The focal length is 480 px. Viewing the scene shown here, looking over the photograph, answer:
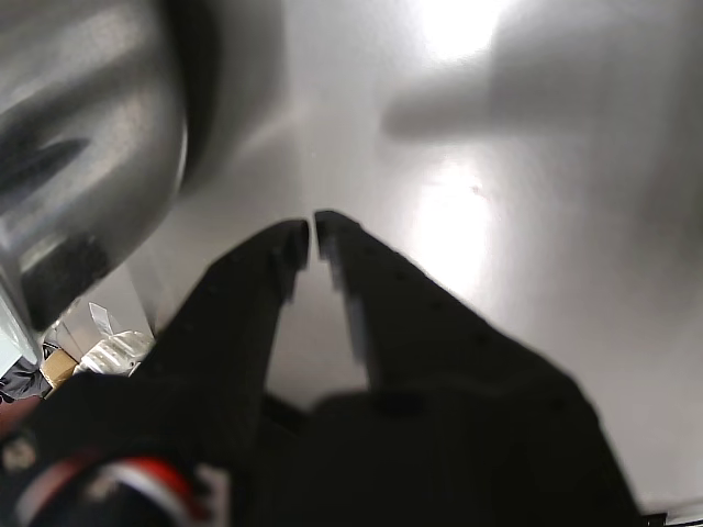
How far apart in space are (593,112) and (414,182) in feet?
0.201

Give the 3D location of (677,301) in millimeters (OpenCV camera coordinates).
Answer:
(106, 11, 116)

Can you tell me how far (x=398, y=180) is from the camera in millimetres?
146

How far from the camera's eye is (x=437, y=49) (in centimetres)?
11.2

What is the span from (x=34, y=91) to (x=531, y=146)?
0.133 m

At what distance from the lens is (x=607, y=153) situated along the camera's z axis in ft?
0.342

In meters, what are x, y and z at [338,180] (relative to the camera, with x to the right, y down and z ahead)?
(0.000, -0.029, 0.158)

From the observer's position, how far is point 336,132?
0.477ft

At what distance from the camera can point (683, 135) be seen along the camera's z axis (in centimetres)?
8.8

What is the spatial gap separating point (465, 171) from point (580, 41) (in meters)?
0.054

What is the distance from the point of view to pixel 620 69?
89 millimetres

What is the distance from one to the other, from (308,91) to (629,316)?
127mm

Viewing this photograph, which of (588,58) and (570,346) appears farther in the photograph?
(570,346)

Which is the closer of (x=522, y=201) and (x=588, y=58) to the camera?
(x=588, y=58)

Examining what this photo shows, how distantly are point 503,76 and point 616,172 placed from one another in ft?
0.130

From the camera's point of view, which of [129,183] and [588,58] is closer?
[588,58]

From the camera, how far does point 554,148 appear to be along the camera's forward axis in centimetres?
11.3

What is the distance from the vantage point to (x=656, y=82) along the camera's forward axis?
85 millimetres

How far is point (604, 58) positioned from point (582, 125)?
0.067 feet

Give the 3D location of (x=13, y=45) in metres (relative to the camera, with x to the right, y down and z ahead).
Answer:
(-0.083, -0.056, 0.082)

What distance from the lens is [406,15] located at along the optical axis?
109 mm
